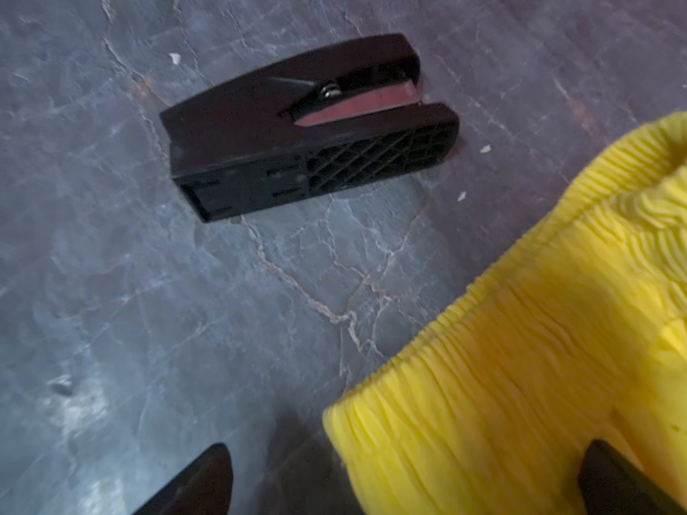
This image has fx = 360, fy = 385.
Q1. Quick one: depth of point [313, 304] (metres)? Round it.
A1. about 0.14 metres

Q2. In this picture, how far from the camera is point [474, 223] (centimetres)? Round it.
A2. about 15 centimetres

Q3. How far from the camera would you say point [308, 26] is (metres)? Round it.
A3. about 0.18 metres

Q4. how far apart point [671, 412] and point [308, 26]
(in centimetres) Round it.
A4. about 21 centimetres

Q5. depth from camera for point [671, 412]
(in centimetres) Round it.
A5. about 9 centimetres

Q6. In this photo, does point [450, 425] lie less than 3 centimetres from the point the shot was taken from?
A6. no

